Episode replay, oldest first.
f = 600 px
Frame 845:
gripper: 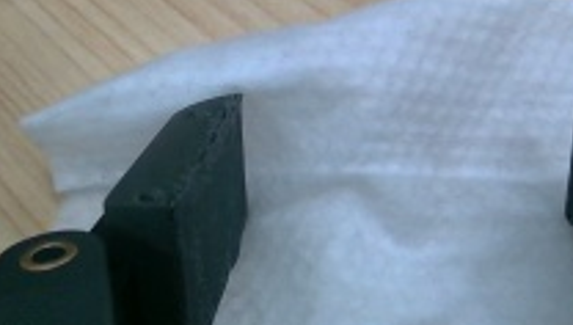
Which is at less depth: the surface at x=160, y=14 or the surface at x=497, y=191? the surface at x=497, y=191
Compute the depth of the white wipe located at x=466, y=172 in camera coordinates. 9.6 centimeters
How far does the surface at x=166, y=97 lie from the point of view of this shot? 10.1 centimeters
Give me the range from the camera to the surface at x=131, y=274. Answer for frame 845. 7.0 centimeters
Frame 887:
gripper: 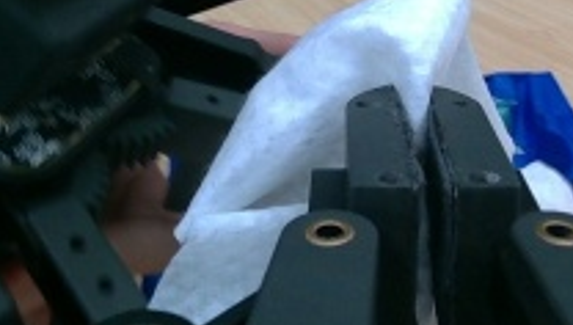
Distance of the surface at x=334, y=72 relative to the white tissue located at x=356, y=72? 0.5 centimeters
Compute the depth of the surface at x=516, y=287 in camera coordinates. 8.1 centimeters
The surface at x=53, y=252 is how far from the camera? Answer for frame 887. 9.9 centimeters
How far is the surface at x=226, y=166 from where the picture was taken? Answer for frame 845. 8.7 centimeters
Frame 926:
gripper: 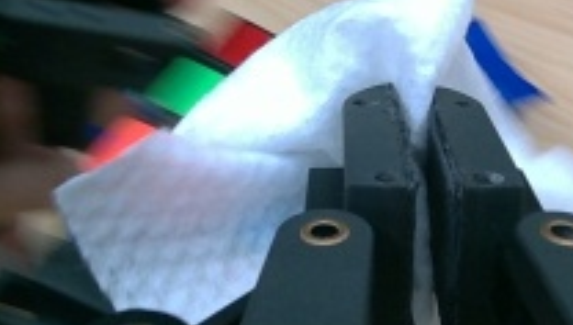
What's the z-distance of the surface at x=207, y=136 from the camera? 11.0 centimeters
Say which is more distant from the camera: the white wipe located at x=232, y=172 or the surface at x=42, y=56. the surface at x=42, y=56
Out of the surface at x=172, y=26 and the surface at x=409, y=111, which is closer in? the surface at x=409, y=111
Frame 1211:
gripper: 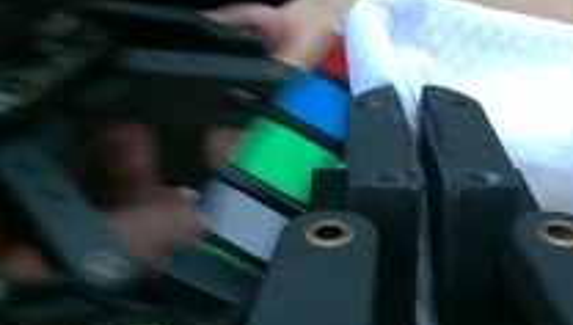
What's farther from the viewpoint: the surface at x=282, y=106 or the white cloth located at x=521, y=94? the white cloth located at x=521, y=94
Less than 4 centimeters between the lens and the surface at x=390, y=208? no
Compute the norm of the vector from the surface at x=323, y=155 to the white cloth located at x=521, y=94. 6.5 centimeters
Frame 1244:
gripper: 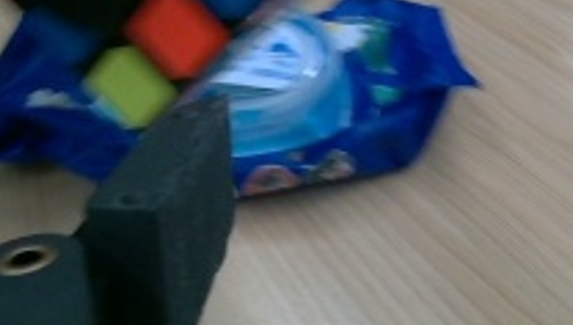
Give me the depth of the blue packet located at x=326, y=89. 26.9 centimeters
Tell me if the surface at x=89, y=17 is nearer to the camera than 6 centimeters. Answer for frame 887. no
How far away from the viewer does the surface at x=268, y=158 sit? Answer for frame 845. 10.0 centimeters
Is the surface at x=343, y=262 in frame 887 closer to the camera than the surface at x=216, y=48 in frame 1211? yes
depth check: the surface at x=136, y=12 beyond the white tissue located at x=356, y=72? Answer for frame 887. no
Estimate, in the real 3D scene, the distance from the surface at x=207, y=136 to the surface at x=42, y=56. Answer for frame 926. 6.5 centimeters
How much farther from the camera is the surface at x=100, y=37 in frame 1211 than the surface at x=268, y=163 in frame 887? 4.2 centimeters
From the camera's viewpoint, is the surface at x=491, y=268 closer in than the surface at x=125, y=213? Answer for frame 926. yes
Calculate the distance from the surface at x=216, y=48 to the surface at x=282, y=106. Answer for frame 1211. 8.2 centimeters
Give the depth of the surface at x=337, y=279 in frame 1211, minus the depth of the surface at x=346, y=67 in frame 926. -4.5 centimeters
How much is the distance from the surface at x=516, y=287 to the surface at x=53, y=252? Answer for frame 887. 7.0 centimeters
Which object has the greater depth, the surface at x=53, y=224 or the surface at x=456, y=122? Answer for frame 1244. the surface at x=456, y=122
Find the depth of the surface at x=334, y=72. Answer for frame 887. 12.4 centimeters
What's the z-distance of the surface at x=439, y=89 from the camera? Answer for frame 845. 10.3 centimeters
